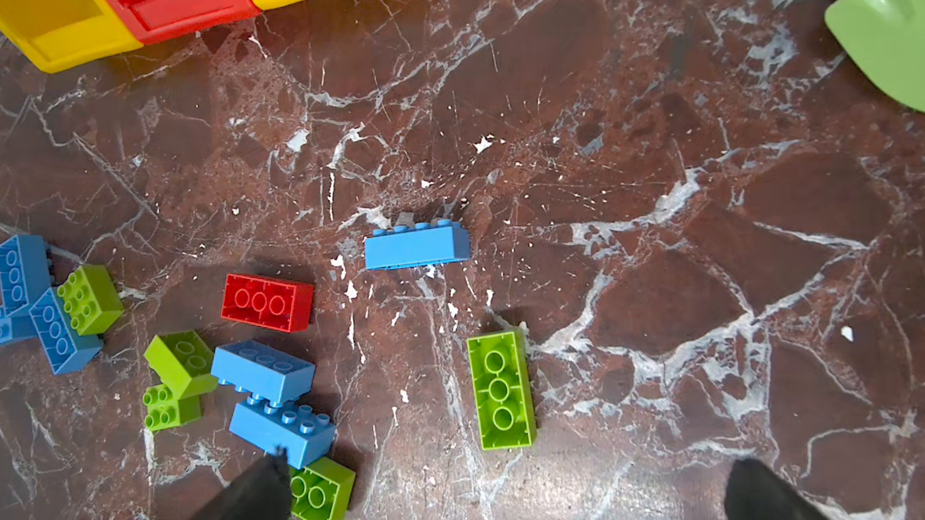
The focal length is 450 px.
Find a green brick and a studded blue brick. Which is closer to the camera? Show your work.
Green brick: pixel (498, 359), depth: about 28.7 cm
Studded blue brick: pixel (252, 367), depth: about 31.6 cm
Comparison: 28.7 < 31.6
Closer to the camera: green brick
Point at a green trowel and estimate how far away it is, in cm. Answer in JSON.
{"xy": [924, 21], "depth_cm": 24.7}
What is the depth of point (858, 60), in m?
0.25
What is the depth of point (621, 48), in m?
0.30
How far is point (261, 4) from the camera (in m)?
0.34
